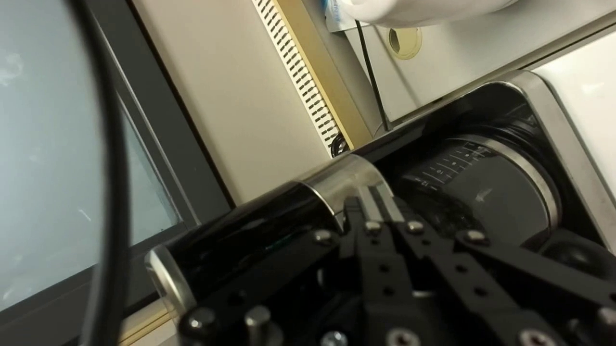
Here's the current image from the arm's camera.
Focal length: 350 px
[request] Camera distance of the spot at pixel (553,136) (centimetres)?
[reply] 30.1 cm
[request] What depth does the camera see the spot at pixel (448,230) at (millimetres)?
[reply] 276 mm
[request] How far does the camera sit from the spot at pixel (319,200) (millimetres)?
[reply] 199 mm
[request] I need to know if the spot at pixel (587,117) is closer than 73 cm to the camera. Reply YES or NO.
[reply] YES
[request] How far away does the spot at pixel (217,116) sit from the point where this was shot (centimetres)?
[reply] 55.2 cm
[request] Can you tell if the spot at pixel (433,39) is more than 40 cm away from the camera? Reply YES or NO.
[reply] YES
